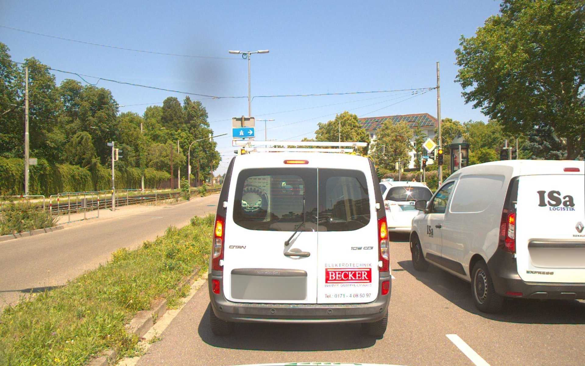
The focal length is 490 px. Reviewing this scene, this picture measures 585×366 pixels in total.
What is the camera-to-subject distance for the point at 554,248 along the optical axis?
212 inches

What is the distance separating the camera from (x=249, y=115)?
28.6m

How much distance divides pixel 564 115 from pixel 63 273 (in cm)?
4402

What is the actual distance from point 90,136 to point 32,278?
176 feet

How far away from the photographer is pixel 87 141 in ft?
181

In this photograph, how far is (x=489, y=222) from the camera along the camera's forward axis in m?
5.93

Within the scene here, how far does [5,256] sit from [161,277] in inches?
234

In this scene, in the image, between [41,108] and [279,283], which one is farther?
[41,108]

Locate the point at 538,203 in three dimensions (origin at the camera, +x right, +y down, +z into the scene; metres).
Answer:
(2.67, 0.24, 5.45)

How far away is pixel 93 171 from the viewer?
185 ft

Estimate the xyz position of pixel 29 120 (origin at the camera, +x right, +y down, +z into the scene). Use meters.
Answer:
(-22.77, -4.83, 41.75)

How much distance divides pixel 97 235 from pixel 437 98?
32397mm

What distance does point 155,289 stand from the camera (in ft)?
20.0

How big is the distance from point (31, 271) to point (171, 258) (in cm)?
255

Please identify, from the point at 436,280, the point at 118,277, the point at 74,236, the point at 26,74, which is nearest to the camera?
the point at 118,277

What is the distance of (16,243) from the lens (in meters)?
12.9

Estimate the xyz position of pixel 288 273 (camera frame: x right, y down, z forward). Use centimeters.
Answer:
(-8, 80, 438)

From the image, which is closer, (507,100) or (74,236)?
(74,236)

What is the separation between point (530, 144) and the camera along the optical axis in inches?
2305

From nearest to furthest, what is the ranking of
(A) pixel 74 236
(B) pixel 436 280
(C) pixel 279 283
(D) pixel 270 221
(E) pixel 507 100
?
1. (C) pixel 279 283
2. (D) pixel 270 221
3. (B) pixel 436 280
4. (A) pixel 74 236
5. (E) pixel 507 100

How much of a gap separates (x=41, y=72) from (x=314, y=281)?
4446 cm

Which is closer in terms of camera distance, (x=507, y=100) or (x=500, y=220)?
(x=500, y=220)

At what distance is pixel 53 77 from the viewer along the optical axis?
145 ft
